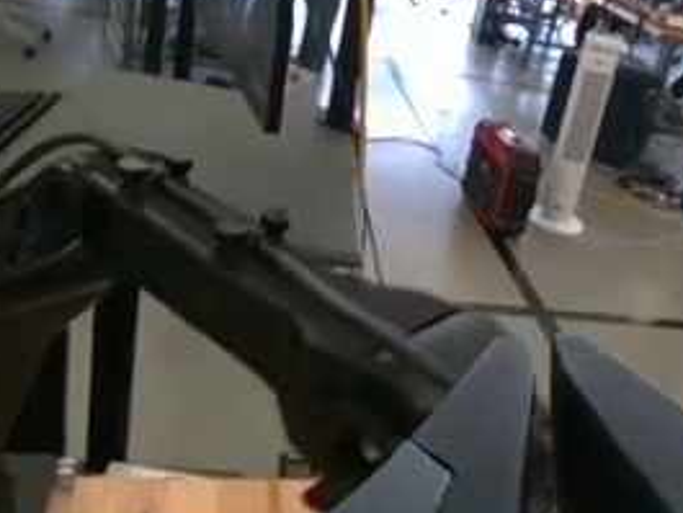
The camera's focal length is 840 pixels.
| measured depth of the point at (x=501, y=274) | 335.9 cm. |
| lens-to-point at (x=106, y=230) distance | 37.0 cm. |
| camera range to the point at (x=158, y=171) | 37.4 cm. |
| sensor-to-point at (x=668, y=137) distance | 505.4 cm. |
